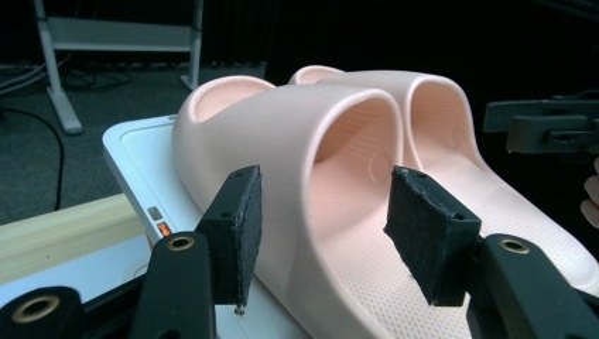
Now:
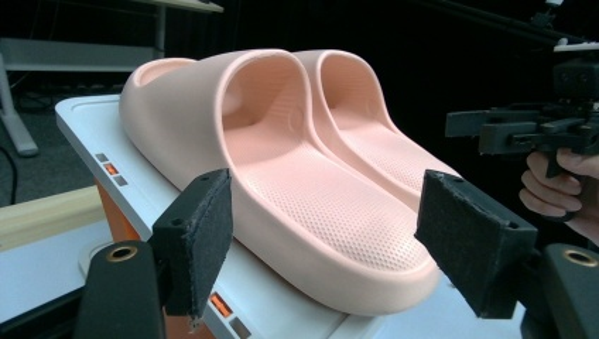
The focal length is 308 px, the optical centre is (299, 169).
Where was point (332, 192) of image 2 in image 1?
hidden
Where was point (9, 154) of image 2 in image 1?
[56, 132]
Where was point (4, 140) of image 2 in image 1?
[53, 118]
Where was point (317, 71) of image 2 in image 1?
[407, 104]
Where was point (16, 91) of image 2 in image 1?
[62, 68]
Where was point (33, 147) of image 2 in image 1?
[77, 126]
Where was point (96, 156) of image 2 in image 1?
[148, 210]
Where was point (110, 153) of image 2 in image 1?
[164, 205]
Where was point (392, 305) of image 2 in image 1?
out of view
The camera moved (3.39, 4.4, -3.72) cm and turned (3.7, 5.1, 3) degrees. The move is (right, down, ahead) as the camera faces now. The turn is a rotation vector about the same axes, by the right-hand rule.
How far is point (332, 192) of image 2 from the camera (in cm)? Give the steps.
In image 1: hidden, so can't triangulate
Estimated depth ≈ 16.3 cm
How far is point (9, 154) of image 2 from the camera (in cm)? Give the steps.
In image 1: (56, 132)
Lens distortion: small
With the camera's turn undone = (56, 132) rotated by (-3.7, -5.1, -3) degrees = (8, 164)
Disparity in y = 164 - 154 = 10 px
Pixels from centre = 164 - 169 = -5 px
Depth = (focal length · move down - pixels from centre · move ahead) / disparity = (308 · 4.4 - (-5) · (-3.72)) / 10 = (1355.2 - 18.6) / 10 = 1336.6 / 10 = 133.7 cm
